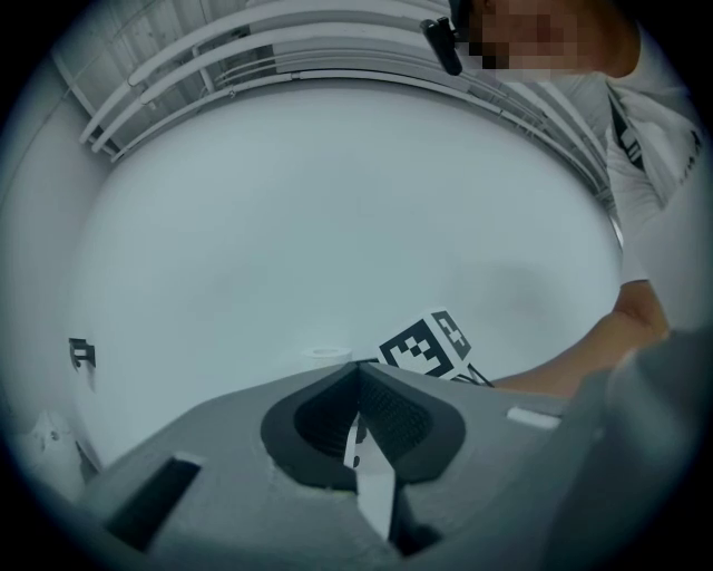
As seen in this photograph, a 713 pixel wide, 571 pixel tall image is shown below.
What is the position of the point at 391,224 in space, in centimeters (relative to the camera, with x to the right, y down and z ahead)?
(9.3, -15.5, 43.0)

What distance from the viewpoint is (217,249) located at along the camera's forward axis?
395mm

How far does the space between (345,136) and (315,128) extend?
0.434 feet

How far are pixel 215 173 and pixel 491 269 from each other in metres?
0.984

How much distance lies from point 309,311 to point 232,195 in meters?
0.437

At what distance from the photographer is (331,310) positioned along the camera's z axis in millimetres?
387

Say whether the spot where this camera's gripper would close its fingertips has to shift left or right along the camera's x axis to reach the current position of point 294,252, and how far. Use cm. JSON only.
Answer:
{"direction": "left", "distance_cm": 16.4}

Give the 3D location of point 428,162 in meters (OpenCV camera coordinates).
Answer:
(0.252, -0.426, 0.492)

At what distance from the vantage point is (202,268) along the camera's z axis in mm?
379

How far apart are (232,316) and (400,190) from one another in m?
0.581

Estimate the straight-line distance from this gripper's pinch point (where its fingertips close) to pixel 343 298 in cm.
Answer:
28.5

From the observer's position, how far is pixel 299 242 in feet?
1.344

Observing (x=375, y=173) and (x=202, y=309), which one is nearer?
(x=202, y=309)

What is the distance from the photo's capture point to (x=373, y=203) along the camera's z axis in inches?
17.20

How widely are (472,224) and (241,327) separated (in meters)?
0.729

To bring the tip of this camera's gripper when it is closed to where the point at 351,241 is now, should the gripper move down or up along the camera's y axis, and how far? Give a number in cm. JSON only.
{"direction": "up", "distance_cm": 15.8}

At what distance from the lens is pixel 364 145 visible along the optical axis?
486 mm

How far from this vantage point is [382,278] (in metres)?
0.404

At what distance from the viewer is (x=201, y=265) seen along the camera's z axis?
0.379 metres

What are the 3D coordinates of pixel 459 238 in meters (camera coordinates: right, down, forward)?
(0.302, -0.132, 0.441)

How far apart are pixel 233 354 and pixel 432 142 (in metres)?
0.995

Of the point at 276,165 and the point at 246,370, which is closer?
the point at 246,370

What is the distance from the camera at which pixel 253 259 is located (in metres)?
0.398

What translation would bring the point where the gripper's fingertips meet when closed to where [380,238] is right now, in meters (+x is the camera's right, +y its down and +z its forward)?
(0.053, -0.169, 0.311)
